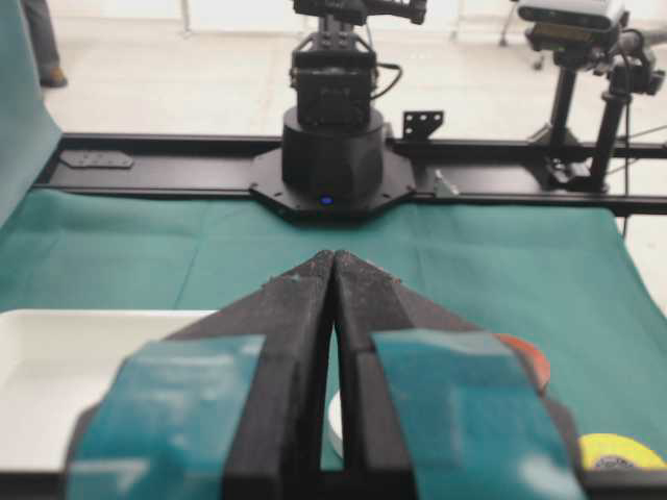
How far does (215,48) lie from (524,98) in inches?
80.79

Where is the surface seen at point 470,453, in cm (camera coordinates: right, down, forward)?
(1.7, 2.5, 7.8)

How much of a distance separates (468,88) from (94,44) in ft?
8.280

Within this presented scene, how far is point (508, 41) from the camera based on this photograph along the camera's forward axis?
466.3 cm

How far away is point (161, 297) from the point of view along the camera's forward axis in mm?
659

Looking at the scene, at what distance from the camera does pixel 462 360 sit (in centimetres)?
9.4

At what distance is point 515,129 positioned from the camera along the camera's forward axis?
3261mm

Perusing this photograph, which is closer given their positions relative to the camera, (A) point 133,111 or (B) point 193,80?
(A) point 133,111

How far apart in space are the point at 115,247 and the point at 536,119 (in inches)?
119.73

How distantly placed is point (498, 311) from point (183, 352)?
591 mm

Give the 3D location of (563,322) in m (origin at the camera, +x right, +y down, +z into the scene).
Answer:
(0.228, 0.075, 0.633)

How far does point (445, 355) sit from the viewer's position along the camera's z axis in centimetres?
9.6

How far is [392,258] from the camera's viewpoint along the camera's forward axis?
0.726 metres

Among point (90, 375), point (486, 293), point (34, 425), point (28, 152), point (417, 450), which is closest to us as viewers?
point (417, 450)

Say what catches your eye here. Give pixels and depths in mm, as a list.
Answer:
- black rail (157, 173): 915 mm

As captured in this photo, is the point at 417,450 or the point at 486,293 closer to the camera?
the point at 417,450

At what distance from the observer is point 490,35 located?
469.5 cm

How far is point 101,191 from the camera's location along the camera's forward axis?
0.849m
